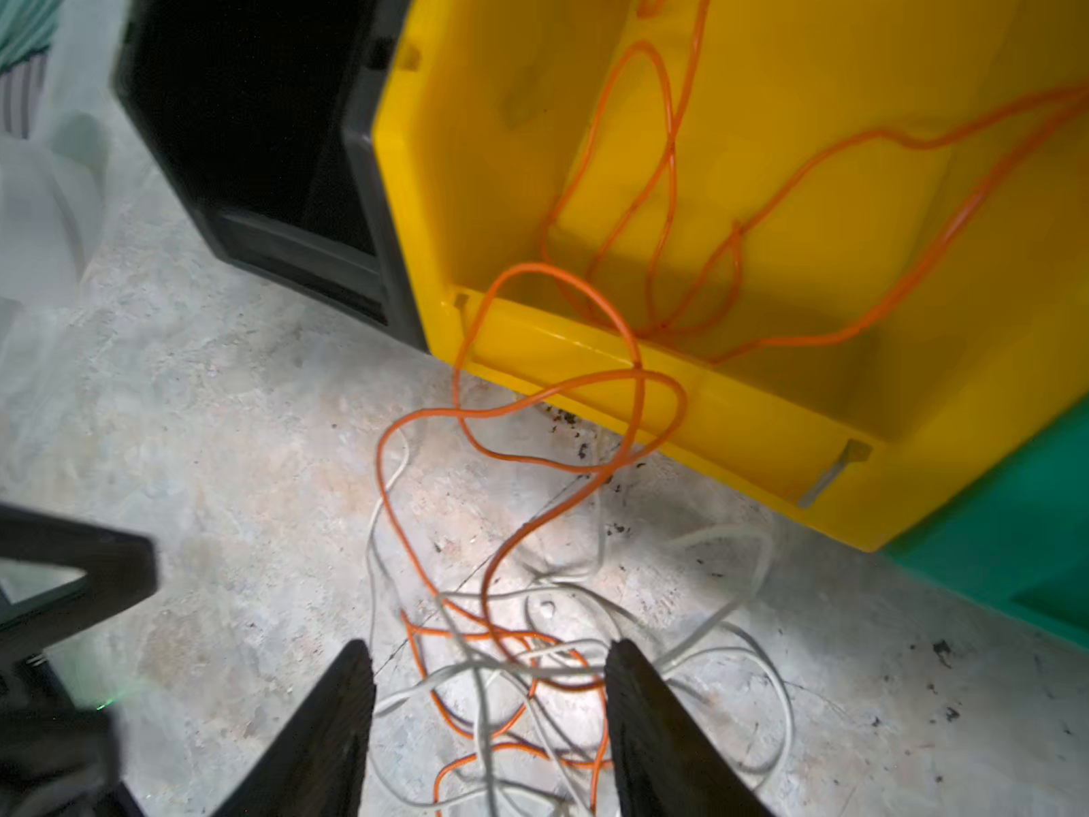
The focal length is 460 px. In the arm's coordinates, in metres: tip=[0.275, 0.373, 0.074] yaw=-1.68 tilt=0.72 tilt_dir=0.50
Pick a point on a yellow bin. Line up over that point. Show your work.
Yellow bin: at (850, 432)
Spot straight below the gripper: (570, 582)
Gap right in the picture: about 0.068 m
Gap up in the picture: about 0.044 m
Picture right, in the arm's axes = (cos(yaw), sin(yaw)) = (cos(-1.68), sin(-1.68)) = (-0.109, -0.994)
Picture up, in the arm's axes = (-sin(yaw), cos(yaw)) = (0.994, -0.109)
Move = gap right * picture right + gap up * picture up = 0.068 * (-0.109, -0.994) + 0.044 * (0.994, -0.109) = (0.036, -0.072) m
New position = tip + move = (0.275, 0.373) + (0.036, -0.072) = (0.311, 0.301) m
Distance to move = sqrt(0.036^2 + (-0.072)^2) = 0.080 m
Lined up already (within 0.02 m)? 0.080 >= 0.02, so no
